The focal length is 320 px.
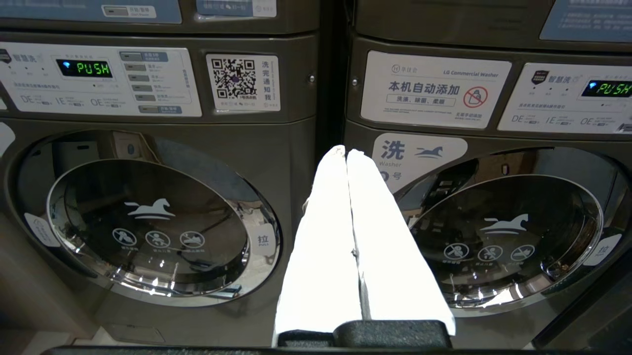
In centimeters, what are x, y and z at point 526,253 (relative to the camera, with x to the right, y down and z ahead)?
(46.9, 16.3, 72.6)

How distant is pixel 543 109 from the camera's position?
1.560 ft

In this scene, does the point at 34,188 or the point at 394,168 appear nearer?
the point at 394,168

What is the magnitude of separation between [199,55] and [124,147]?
232 millimetres

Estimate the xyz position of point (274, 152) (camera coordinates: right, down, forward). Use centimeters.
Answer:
(-7.3, -5.0, 56.2)

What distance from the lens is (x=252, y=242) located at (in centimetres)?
71.3

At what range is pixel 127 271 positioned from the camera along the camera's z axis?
79.7 centimetres

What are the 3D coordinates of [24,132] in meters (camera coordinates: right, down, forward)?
(-0.482, -0.079, 0.534)

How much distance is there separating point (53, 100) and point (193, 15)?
26.7 centimetres

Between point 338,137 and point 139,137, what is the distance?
33.6 cm

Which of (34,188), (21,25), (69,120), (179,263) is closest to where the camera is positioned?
(21,25)

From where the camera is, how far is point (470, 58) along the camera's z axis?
0.434 meters

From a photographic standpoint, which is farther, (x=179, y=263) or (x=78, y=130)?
(x=179, y=263)

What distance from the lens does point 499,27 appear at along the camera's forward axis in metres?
0.404

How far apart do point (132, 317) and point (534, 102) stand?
3.687ft

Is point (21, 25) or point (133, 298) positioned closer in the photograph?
point (21, 25)

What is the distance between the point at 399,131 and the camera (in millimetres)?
518

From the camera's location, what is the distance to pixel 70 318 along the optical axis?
40.14 inches

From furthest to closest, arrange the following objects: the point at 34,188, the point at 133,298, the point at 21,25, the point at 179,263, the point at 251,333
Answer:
1. the point at 251,333
2. the point at 133,298
3. the point at 179,263
4. the point at 34,188
5. the point at 21,25

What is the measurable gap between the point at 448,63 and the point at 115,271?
85.3cm

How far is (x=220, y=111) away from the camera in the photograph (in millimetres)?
500

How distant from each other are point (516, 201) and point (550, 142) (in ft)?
0.502

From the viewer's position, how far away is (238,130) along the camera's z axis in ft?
1.722
